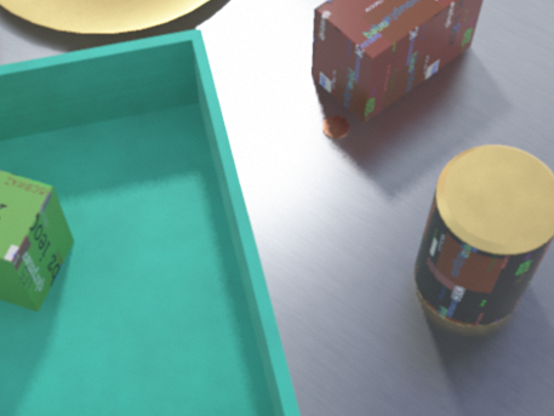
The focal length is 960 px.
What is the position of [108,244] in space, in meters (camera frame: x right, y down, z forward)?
(-0.117, 0.025, 0.661)

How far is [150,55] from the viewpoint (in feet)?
2.179

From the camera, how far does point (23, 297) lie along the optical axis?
61.8 centimetres

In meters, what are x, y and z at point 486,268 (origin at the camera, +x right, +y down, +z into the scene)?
(0.122, 0.035, 0.558)

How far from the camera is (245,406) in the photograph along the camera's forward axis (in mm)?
601

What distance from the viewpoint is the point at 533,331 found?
0.631 m

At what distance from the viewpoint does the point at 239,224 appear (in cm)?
58.6

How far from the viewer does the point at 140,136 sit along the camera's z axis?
707mm

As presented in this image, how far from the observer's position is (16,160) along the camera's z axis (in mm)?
696

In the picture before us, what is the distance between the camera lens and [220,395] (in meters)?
0.605

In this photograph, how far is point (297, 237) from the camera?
66.7 cm

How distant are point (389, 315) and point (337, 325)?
3.6 cm

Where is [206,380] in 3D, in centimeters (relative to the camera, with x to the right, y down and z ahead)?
(-4.5, 11.0, 61.0)
